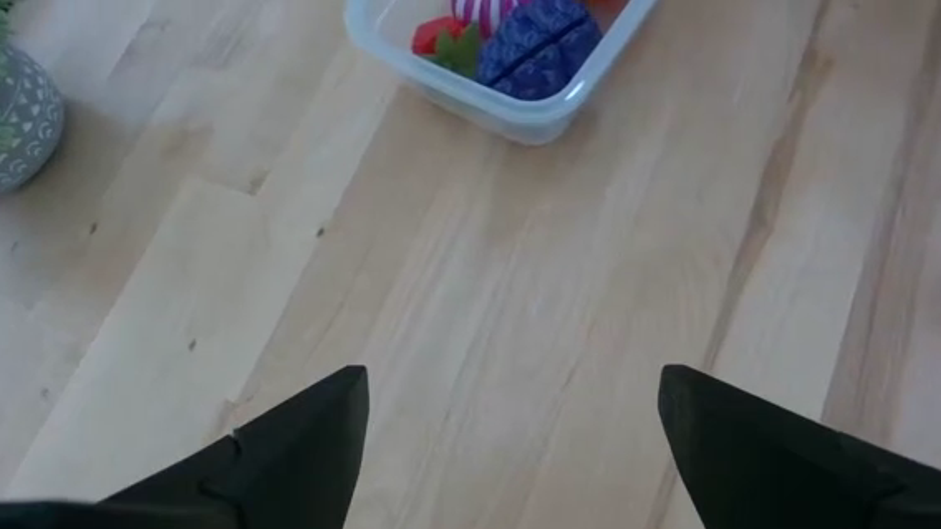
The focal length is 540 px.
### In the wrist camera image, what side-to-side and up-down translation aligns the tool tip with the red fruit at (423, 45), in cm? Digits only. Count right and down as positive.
(-3.3, -8.2)

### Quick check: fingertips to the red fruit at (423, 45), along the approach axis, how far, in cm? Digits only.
18.4

